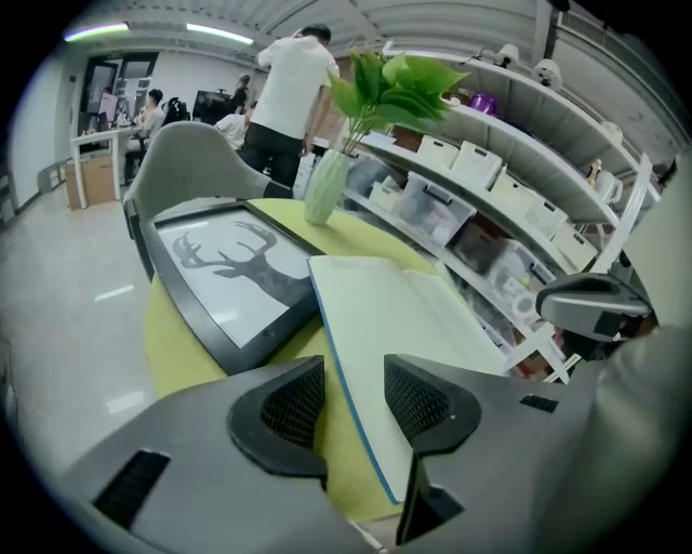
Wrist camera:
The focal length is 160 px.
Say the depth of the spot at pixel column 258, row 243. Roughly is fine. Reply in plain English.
It's roughly 17 cm from the lens.
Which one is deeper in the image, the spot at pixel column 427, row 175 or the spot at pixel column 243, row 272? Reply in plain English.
I think the spot at pixel column 427, row 175.
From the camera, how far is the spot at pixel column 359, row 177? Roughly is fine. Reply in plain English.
111 cm or so.
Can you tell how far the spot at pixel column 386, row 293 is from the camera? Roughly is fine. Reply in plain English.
15 cm, roughly.
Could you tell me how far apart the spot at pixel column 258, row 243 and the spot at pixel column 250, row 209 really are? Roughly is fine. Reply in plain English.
It's about 8 cm.
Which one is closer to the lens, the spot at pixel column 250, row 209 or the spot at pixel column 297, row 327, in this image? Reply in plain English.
That's the spot at pixel column 297, row 327.
